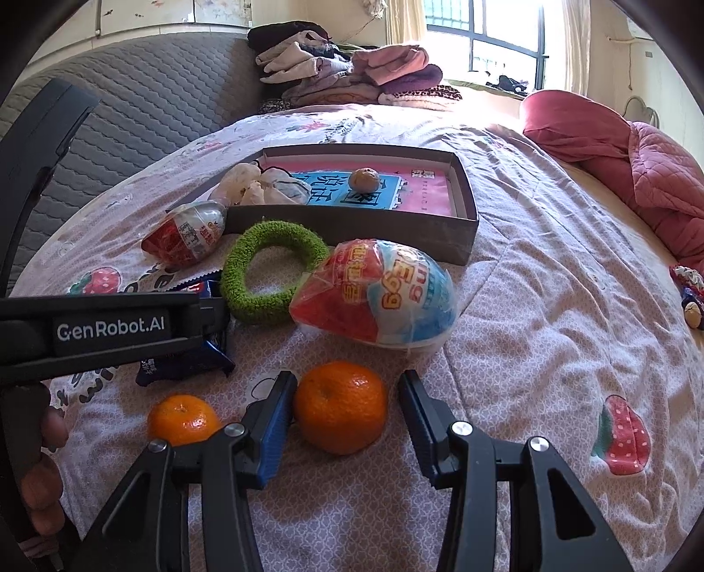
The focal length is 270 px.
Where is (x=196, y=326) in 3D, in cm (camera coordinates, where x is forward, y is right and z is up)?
(7.8, -5.0, -0.6)

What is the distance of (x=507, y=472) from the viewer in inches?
2.42

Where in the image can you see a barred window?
(484, 39)

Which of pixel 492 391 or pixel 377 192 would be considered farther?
pixel 377 192

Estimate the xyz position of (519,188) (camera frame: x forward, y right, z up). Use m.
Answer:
(0.294, 0.236, 0.165)

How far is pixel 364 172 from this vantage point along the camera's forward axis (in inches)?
9.98

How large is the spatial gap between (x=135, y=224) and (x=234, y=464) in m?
0.39

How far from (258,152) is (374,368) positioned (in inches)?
15.73

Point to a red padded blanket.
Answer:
[637,175]

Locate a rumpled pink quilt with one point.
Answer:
[671,172]

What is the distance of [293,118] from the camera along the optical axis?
656 mm

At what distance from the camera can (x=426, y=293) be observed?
0.11 meters

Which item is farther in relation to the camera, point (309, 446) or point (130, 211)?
point (130, 211)

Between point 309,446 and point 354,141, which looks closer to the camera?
point 309,446

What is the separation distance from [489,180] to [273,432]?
401 millimetres

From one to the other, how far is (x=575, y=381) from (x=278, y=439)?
154 mm

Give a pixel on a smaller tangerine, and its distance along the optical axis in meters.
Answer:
(182, 417), 0.096 meters

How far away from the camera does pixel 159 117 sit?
58.0cm

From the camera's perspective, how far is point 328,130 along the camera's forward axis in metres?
0.52

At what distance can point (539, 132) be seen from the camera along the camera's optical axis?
1.715 ft

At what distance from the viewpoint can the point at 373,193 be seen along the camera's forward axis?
274 millimetres
